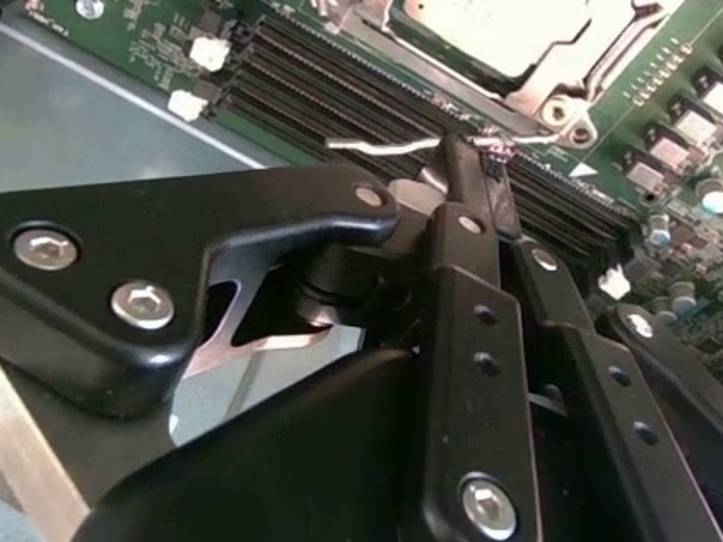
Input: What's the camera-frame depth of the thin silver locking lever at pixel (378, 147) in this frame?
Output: 213 millimeters
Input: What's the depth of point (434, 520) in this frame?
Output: 63 millimeters
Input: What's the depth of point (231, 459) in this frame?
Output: 67 millimeters
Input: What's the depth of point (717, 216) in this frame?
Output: 207 millimeters
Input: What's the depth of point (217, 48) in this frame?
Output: 185 millimeters
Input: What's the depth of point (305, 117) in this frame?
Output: 213 millimeters
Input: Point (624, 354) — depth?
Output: 98 millimeters
